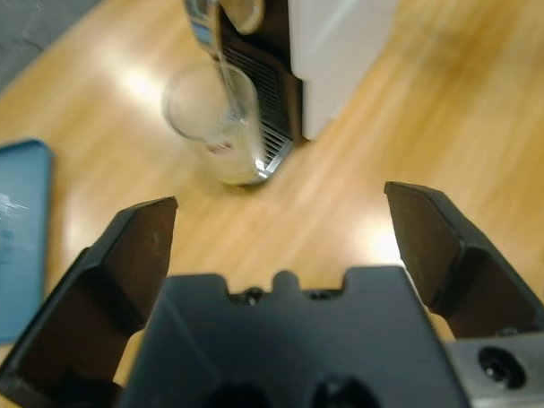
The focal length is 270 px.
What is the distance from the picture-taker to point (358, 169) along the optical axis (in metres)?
0.299

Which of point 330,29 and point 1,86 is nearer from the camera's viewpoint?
point 330,29

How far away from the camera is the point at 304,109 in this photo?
259mm

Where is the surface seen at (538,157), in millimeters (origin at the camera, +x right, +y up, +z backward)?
(295, 52, -284)

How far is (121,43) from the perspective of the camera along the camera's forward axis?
1.316ft

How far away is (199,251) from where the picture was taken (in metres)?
0.282

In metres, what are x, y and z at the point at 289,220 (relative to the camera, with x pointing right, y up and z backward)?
(0.018, -0.017, -0.285)

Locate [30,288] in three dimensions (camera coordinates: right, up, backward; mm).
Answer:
(-260, -90, -284)

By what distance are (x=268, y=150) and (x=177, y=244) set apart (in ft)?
0.461

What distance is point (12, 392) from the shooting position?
1.90 inches

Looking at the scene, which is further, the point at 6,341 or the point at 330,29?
the point at 6,341

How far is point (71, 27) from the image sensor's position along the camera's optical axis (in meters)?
1.590

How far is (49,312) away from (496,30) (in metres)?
0.527

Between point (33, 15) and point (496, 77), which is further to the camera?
point (33, 15)

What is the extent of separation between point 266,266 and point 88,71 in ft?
1.231

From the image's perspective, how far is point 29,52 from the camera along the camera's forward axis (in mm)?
1549

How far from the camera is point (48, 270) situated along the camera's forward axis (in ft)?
0.951

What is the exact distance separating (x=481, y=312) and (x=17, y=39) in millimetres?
2426

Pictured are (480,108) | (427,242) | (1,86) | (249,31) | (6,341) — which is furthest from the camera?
(1,86)

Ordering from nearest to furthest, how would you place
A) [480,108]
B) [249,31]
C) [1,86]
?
1. [249,31]
2. [480,108]
3. [1,86]

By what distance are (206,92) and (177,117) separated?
0.042m

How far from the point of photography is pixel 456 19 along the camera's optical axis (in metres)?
0.364

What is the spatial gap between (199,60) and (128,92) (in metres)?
0.104
